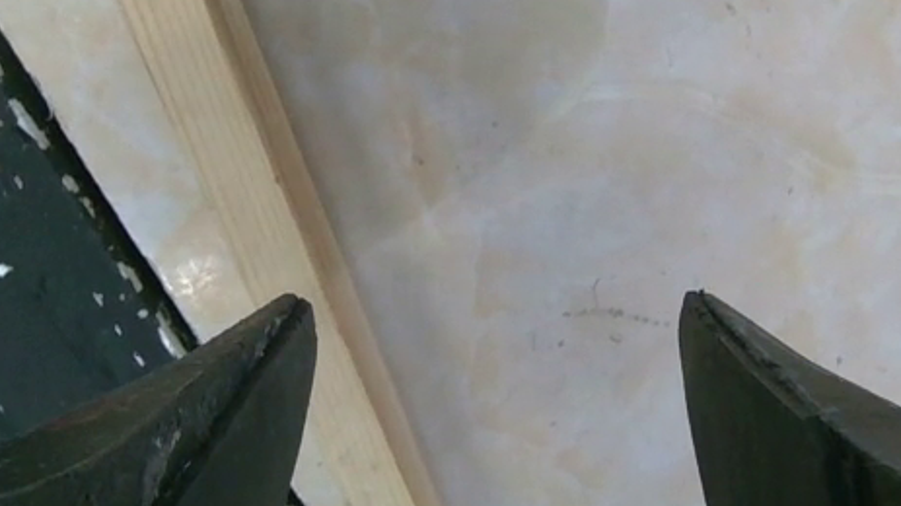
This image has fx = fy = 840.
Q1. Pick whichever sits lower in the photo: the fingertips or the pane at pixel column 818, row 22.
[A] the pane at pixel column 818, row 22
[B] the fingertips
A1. B

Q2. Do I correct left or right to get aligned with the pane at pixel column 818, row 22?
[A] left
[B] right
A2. B

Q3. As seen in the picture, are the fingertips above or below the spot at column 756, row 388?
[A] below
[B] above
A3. B

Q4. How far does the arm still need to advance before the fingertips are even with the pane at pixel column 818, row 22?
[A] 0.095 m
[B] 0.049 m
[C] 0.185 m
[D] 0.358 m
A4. A

